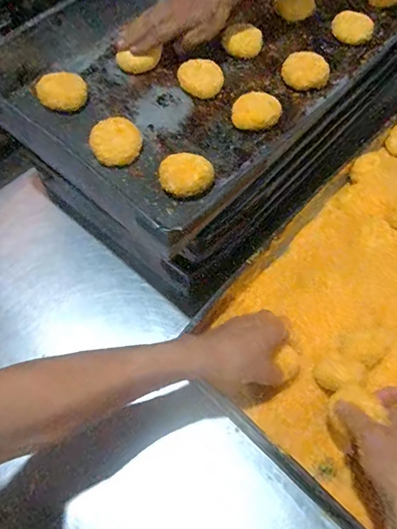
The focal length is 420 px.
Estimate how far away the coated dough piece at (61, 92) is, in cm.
56.5
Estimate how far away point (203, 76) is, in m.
0.574
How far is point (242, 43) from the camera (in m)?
0.612
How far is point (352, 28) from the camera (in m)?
0.631
